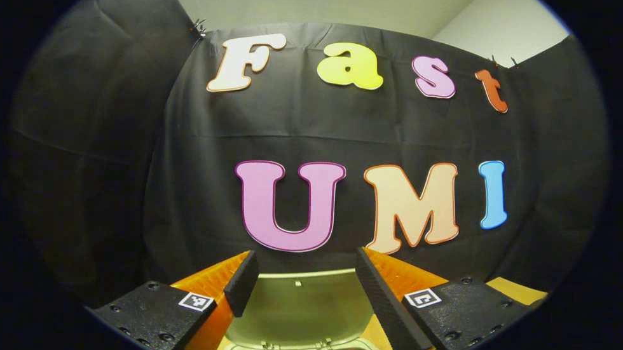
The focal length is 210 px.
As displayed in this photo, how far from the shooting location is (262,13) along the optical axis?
1.295 meters

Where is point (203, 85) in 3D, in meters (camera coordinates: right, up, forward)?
(-0.380, 0.349, 0.576)

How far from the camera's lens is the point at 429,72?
23.27 inches

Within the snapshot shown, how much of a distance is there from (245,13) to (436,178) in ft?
7.115

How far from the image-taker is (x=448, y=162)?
21.94 inches

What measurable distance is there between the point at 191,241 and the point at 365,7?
2289 mm

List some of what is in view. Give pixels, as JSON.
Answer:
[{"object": "raised lid", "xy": [301, 307]}]

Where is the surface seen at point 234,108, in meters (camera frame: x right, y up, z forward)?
(-0.239, 0.232, 0.569)

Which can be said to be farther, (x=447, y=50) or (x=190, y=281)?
(x=447, y=50)

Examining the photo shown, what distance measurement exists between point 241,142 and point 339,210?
0.359 metres

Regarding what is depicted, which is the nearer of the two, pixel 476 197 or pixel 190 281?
pixel 190 281

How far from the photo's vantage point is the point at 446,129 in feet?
1.872

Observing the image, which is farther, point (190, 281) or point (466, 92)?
point (466, 92)

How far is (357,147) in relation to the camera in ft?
1.838

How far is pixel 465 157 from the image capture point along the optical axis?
55.7 cm

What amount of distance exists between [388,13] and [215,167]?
2.093 meters

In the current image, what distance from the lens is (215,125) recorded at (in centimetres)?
56.9

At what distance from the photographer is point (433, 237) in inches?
21.05
